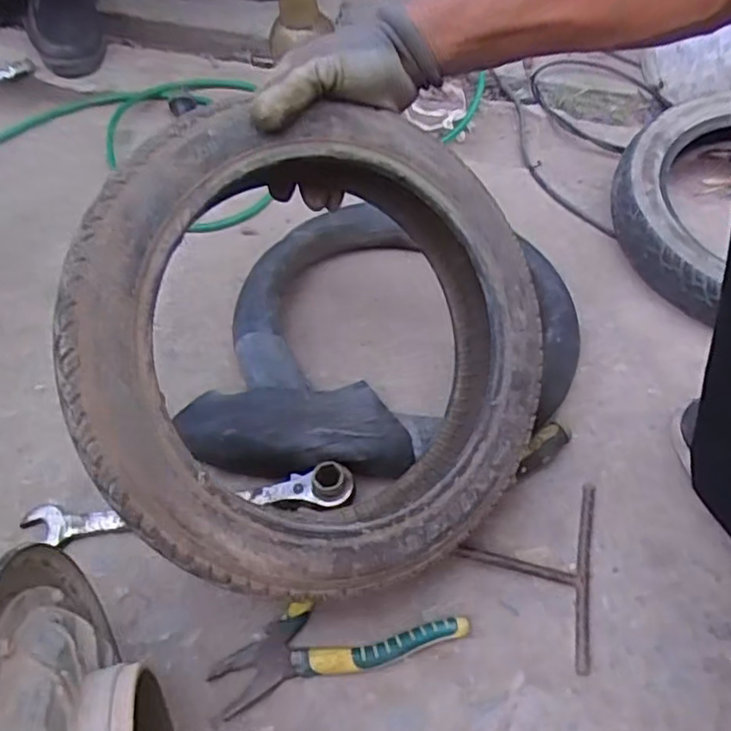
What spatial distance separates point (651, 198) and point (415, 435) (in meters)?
0.393

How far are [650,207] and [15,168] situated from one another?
78.9 centimetres

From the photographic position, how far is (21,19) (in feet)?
3.722

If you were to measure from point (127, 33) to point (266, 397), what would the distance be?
93.9 cm

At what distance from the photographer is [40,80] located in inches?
39.62

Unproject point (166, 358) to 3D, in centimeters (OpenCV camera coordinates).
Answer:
(-20.0, -0.7, 65.5)

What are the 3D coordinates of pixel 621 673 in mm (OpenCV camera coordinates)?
(190, 229, 484)

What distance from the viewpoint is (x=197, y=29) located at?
1140 millimetres

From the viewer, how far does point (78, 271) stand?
382 millimetres

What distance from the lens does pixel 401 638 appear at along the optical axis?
484 millimetres

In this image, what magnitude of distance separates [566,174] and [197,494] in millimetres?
669

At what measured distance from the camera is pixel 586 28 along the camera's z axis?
1.404ft

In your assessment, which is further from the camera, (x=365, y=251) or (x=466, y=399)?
(x=365, y=251)

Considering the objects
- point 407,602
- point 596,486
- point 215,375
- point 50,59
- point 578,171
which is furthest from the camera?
point 50,59

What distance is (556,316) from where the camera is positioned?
2.036 ft

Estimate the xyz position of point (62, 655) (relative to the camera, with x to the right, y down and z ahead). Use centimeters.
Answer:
(-14.4, 13.8, 30.9)

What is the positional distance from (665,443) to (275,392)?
36.1 centimetres

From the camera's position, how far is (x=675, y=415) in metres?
0.604

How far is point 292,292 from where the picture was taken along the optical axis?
683 millimetres

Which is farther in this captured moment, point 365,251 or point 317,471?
point 365,251

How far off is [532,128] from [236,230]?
45.2cm

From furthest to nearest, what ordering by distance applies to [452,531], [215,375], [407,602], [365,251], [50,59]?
[50,59], [365,251], [215,375], [407,602], [452,531]

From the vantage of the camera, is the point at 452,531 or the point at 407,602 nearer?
the point at 452,531
